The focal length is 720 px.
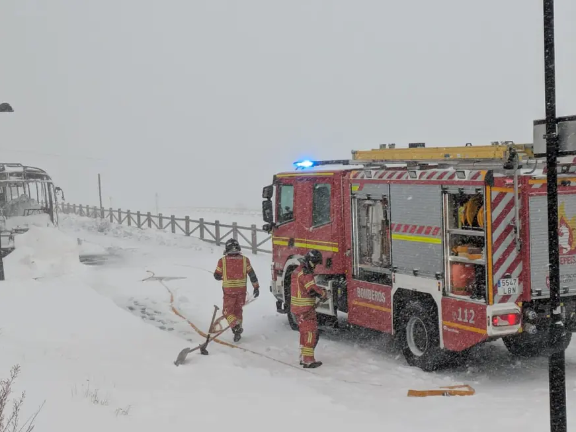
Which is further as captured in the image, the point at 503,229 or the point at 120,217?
the point at 120,217

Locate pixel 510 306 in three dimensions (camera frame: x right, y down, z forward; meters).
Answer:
(2.41, 0.98, 7.80)

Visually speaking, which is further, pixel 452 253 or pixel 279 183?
pixel 279 183

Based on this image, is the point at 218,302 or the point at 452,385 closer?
the point at 452,385

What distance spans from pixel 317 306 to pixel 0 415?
6629 mm

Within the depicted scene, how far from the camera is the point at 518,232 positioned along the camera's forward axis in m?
7.80

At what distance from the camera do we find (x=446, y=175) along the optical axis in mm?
8300

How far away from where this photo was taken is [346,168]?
35.7 feet

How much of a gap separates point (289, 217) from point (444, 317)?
4057 millimetres

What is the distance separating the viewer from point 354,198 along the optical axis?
1017 centimetres

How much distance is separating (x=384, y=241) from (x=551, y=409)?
470 centimetres

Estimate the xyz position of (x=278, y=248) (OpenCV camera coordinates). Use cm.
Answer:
(-16, 55, 1220)

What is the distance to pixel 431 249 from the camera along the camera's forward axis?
8.65m

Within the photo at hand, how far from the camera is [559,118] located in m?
5.36

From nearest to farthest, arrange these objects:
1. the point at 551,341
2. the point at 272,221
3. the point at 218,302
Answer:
the point at 551,341 → the point at 272,221 → the point at 218,302

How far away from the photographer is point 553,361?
5.34 metres

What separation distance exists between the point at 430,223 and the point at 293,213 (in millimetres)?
3446

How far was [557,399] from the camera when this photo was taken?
533 cm

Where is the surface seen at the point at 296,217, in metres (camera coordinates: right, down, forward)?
(0.14, 0.03, 11.60)

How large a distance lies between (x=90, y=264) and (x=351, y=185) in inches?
496

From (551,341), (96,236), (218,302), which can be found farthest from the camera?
(96,236)

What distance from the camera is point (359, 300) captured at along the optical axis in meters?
10.1

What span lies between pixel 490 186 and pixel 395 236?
1883 millimetres
